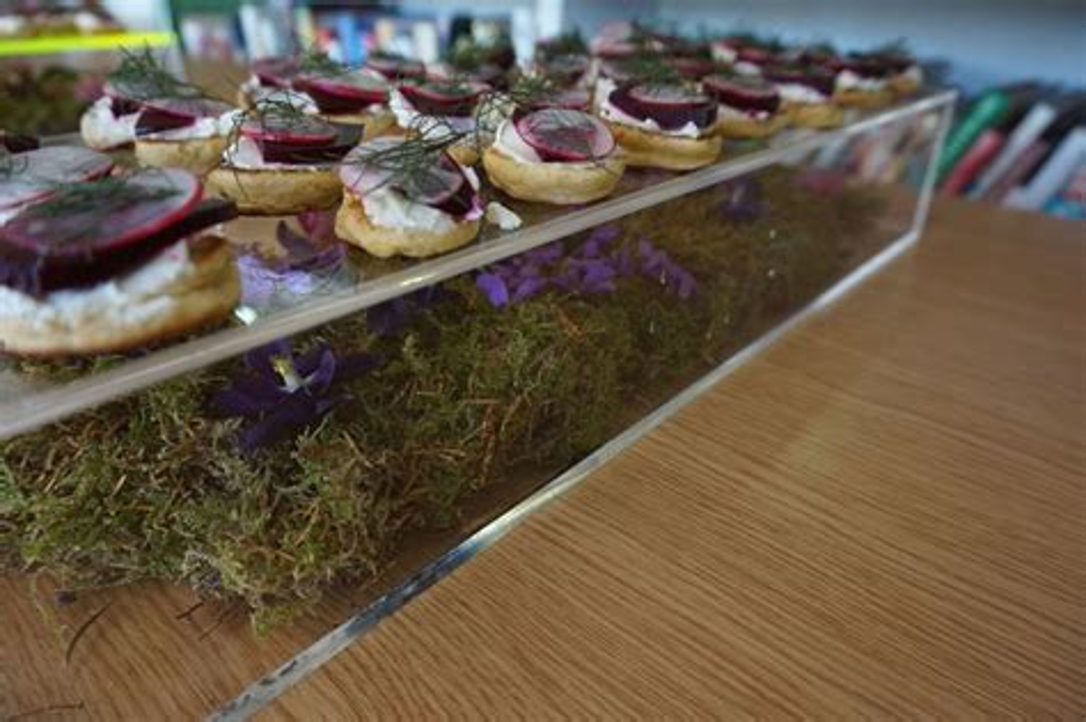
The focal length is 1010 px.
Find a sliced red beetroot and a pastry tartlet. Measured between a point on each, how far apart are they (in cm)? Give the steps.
Sliced red beetroot: at (413, 184), depth ≈ 26.9 cm
Pastry tartlet: at (282, 161), depth ≈ 29.2 cm
Difference in the image plane ≈ 4.2 cm
Depth difference = 29.2 − 26.9 = 2.3 cm
Straight-line distance = √(difference in the image plane² + depth difference²) = √(4.2² + 2.3²) = 4.8 cm
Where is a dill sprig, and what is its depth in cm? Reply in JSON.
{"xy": [97, 198], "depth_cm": 22.6}
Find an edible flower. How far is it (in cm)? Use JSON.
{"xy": [287, 390], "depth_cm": 26.1}
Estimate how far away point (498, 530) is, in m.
0.29
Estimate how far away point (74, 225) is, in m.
0.22
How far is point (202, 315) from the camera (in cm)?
22.4
